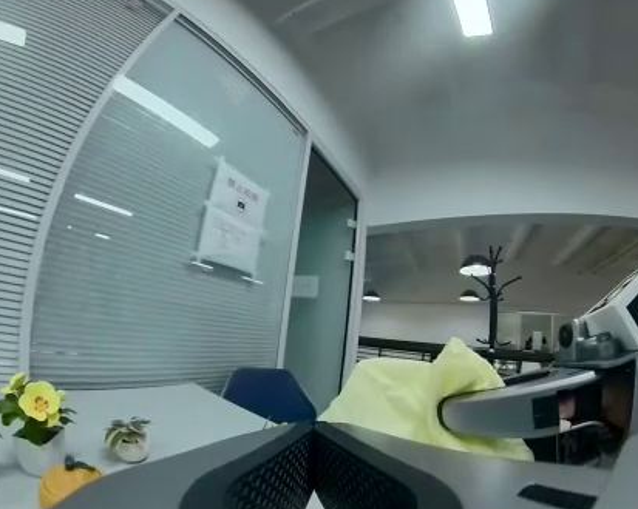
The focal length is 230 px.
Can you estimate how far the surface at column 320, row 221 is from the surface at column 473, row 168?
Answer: A straight line from the surface at column 473, row 168 to the surface at column 320, row 221 would be 167 centimeters long.
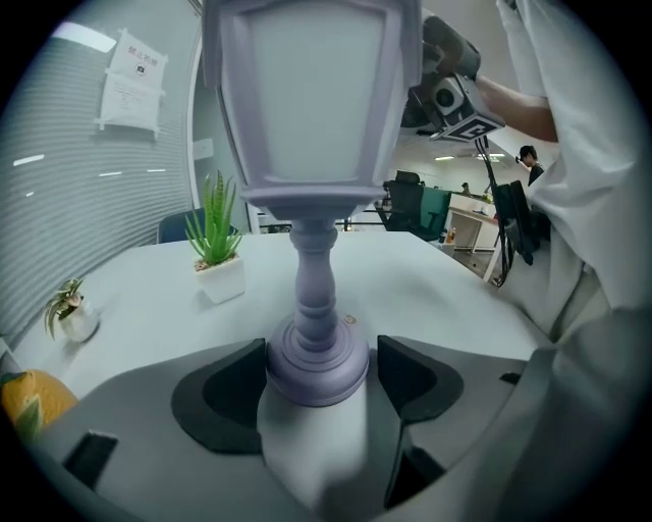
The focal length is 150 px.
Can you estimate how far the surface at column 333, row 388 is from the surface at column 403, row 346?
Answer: A straight line from the surface at column 403, row 346 to the surface at column 333, row 388 would be 5 centimeters long.
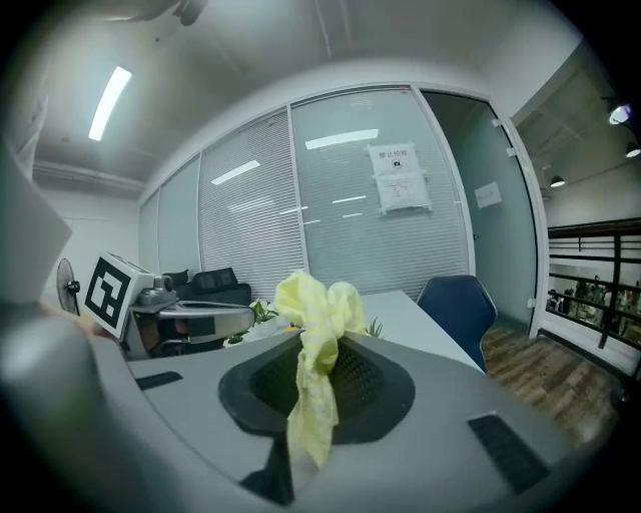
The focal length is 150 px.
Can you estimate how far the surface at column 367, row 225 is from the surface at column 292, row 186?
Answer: A straight line from the surface at column 292, row 186 to the surface at column 367, row 225 would be 60 centimeters long.
